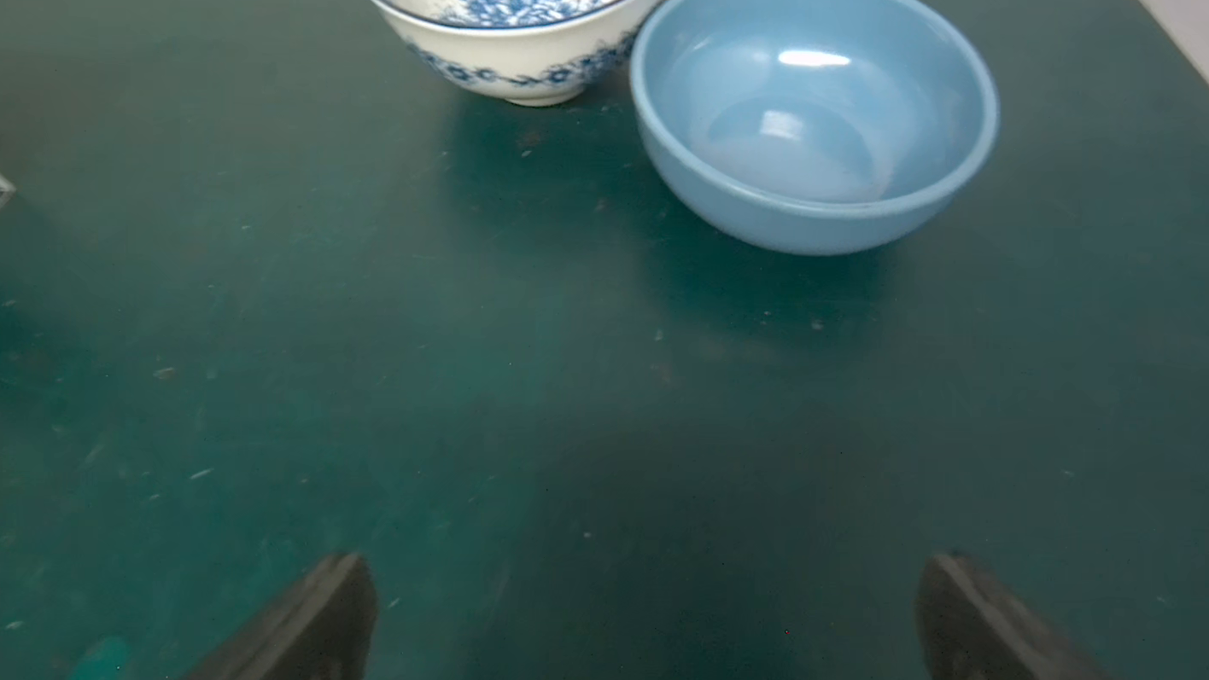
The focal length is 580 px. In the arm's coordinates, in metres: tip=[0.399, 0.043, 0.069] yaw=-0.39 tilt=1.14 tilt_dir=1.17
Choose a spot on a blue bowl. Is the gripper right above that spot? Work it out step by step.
Blue bowl: at (814, 118)
Where the gripper would land: (631, 642)
Offset right in the image ≈ 0.073 m
Offset up in the image ≈ 0.170 m
Image right, in the arm's axes = (cos(yaw), sin(yaw)) = (cos(-0.39), sin(-0.39)) = (0.925, -0.380)
Image up, in the arm's axes = (-sin(yaw), cos(yaw)) = (0.380, 0.925)
Move = offset right * image right + offset up * image up = 0.073 * (0.925, -0.380) + 0.170 * (0.380, 0.925) = (0.132, 0.130) m
New position = tip + move = (0.399, 0.043) + (0.132, 0.130) = (0.531, 0.173) m
Distance to move = sqrt(0.132^2 + 0.130^2) = 0.185 m
Lined up (within 0.02 m)? 0.185 >= 0.02, so no
